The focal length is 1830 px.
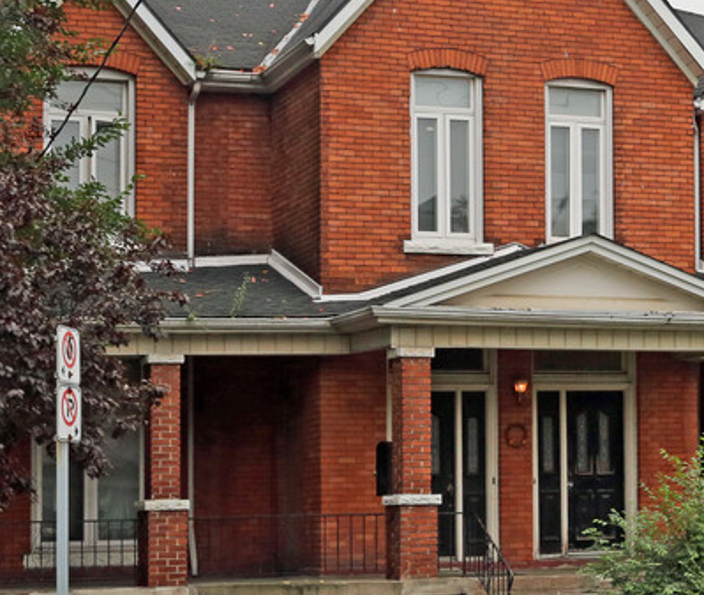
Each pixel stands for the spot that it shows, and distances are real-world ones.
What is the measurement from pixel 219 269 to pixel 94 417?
9.64 m

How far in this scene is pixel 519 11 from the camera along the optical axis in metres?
23.3

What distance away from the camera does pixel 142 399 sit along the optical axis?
51.0 feet

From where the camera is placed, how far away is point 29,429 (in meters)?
13.2

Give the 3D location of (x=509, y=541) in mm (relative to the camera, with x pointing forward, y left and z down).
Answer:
(23154, -1989, 3080)

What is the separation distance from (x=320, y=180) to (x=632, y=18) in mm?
4935

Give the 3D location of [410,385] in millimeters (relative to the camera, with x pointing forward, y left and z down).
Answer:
(20498, -654, 988)

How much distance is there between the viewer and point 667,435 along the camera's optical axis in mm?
23860

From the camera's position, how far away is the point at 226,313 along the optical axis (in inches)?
830

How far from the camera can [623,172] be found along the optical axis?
23700 mm

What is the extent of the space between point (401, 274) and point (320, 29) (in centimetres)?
317

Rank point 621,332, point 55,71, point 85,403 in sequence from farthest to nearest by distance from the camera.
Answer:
point 621,332, point 55,71, point 85,403

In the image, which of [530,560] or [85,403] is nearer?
[85,403]

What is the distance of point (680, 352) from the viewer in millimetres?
22328

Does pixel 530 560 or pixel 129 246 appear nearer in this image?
pixel 129 246

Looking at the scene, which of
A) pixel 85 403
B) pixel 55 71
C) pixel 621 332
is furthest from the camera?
pixel 621 332

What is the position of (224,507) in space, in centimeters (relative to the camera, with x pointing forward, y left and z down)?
(2301, 158, 262)

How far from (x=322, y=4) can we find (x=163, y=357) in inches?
267

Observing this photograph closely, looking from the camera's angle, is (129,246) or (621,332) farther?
(621,332)

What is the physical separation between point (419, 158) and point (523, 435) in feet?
12.4

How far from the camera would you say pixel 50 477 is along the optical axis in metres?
22.6

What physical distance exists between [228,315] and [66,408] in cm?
1054

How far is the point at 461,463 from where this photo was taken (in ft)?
75.7
